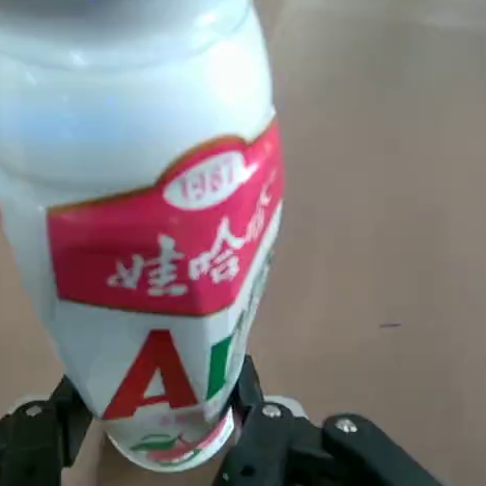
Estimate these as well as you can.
Fingers up or down in cam image for the drink bottle at column 155, row 226: up
